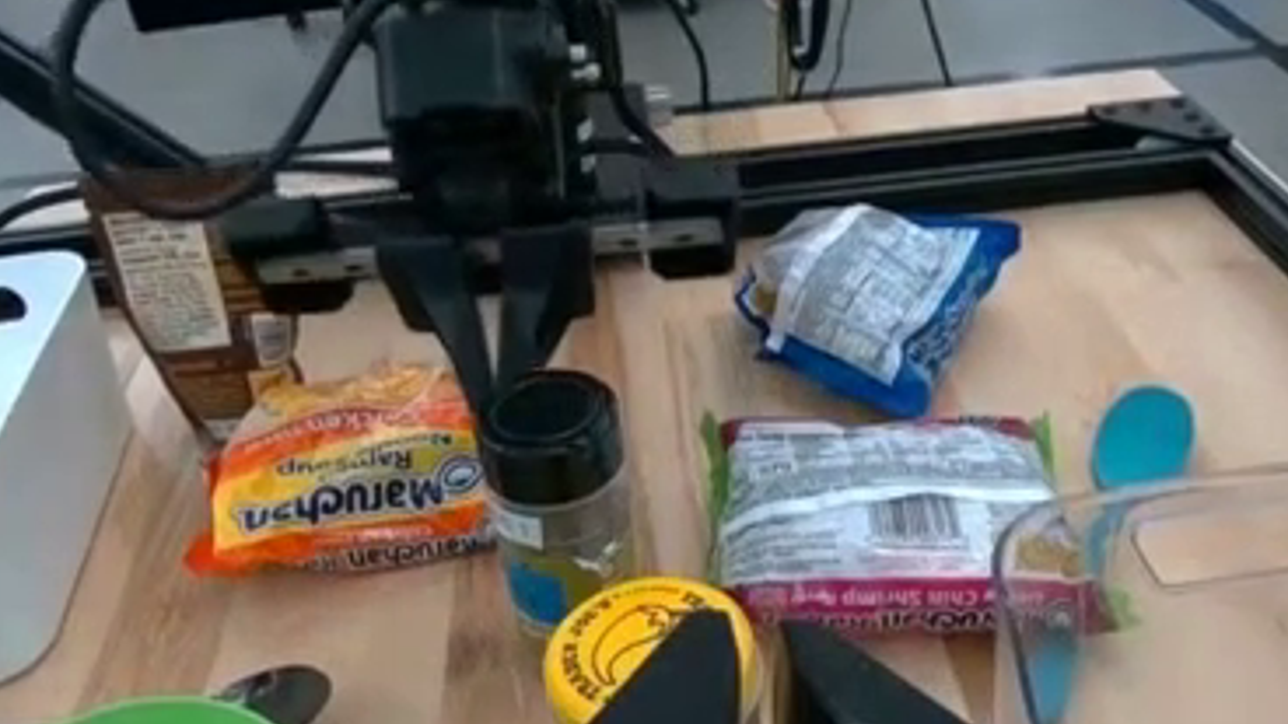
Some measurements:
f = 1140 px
How far into the scene is the blue-white packet located at [866, 285], counting from the camera in m? A rough figure will do. Answer: The blue-white packet located at [866, 285] sits 0.49 m from the camera.
Given the orange ramen packet located at [344, 477] and the dark lid located at [554, 452], return the one closer to the camera. Answer: Measured from the camera, the closer of the orange ramen packet located at [344, 477] and the dark lid located at [554, 452] is the dark lid.
To grasp the dark lid located at [554, 452], what opening width is needed in m? A rough figure will do. Answer: The true width of the dark lid located at [554, 452] is 0.04 m.
depth from camera for the yellow-lidded jar located at [624, 620]
Give it in m. A rough figure will do. Answer: From the lens, the yellow-lidded jar located at [624, 620] is about 0.27 m away.
Set the gripper width for the blue-white packet located at [866, 285]: how wide is it in m? A rough figure will do. Answer: The real-world width of the blue-white packet located at [866, 285] is close to 0.09 m.
